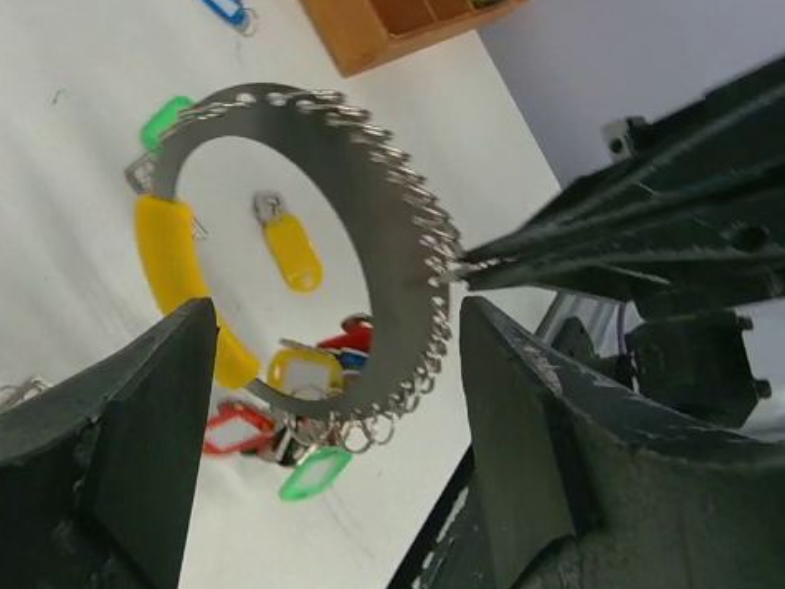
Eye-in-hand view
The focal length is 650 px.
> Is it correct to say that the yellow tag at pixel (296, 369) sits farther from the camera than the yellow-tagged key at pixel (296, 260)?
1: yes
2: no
2
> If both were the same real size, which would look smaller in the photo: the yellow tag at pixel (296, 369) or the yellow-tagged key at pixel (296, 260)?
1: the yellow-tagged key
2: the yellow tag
1
